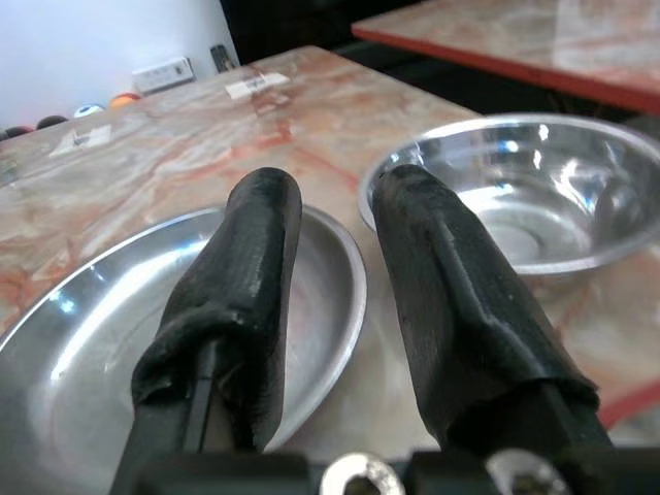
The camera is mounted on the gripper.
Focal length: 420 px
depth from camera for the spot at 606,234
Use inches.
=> around 7.3 inches
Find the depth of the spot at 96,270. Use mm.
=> around 244 millimeters
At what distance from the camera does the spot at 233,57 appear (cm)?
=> around 123.7 centimeters
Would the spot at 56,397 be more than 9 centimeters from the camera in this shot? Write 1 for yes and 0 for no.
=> 1
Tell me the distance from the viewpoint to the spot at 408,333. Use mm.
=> around 79 millimeters
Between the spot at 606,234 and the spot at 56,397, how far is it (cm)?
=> around 26.4 centimeters
